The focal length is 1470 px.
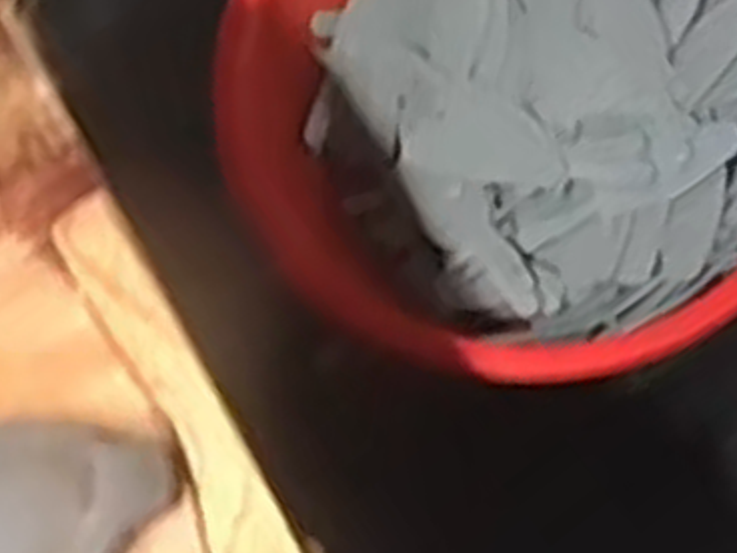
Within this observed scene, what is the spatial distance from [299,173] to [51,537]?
0.447 metres

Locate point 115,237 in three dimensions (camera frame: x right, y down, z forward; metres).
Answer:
(-0.095, -0.015, 0.598)

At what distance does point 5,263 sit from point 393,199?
0.458 m

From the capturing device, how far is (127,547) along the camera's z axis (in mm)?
562

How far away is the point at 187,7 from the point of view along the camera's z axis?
1.206m

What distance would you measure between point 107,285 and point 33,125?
0.082m

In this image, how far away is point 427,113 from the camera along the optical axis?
103.0cm

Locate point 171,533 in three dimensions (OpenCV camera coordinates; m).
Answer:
(-0.071, 0.096, 0.573)

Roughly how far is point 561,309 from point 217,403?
0.423 metres

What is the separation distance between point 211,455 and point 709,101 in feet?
1.673

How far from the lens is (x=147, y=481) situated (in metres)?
0.564

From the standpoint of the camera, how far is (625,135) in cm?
97.0

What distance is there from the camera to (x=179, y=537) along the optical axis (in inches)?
22.50

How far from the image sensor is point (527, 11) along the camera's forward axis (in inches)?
40.68

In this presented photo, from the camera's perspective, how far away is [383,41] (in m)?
1.050

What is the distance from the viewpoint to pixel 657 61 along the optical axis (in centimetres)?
97.6

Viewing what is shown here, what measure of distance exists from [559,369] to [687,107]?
21.0cm

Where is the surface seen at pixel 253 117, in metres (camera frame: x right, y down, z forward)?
(-0.070, -0.100, 0.960)
